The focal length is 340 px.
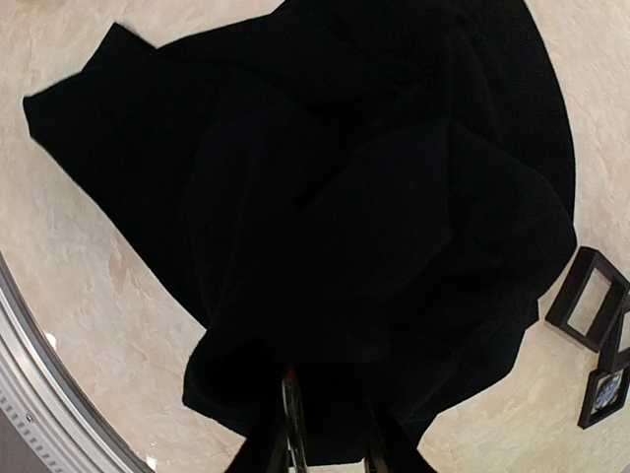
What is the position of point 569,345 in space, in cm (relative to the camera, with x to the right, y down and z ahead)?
(22.1, 9.5, 22.7)

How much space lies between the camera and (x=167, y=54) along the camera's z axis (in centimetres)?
18.5

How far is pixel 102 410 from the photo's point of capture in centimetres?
22.2

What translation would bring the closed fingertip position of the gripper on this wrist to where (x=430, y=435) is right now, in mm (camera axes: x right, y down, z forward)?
(91, 108, 137)

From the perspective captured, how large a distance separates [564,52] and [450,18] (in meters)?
0.117

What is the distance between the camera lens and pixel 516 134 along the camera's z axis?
199 mm

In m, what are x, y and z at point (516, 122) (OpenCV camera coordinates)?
(0.140, -0.081, 0.199)

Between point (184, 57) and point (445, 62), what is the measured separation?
165 mm

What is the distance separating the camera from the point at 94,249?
0.207 metres

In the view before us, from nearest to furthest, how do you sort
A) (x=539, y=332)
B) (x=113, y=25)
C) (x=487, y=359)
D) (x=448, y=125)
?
1. (x=448, y=125)
2. (x=487, y=359)
3. (x=113, y=25)
4. (x=539, y=332)

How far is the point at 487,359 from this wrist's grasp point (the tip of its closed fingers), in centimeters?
11.6

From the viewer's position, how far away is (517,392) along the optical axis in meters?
0.229

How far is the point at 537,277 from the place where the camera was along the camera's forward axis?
0.183 meters

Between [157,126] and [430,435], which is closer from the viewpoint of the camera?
[157,126]

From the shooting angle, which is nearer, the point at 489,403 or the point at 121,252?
the point at 121,252

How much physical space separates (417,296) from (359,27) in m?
0.160

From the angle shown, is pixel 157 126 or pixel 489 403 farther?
pixel 489 403

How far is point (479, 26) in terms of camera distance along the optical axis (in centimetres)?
18.8

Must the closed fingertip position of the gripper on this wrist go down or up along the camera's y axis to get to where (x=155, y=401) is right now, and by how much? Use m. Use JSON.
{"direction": "down", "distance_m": 0.076}

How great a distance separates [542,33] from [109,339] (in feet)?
1.381

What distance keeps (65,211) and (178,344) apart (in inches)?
5.23

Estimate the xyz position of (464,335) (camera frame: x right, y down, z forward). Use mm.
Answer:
(74, 49, 153)

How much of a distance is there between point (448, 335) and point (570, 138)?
0.620ft

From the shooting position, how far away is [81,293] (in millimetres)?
210

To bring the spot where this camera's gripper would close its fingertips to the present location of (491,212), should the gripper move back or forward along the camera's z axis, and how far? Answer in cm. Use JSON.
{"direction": "forward", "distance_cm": 6.0}

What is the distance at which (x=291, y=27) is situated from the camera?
180 mm

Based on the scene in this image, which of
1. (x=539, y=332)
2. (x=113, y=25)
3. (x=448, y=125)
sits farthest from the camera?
(x=539, y=332)
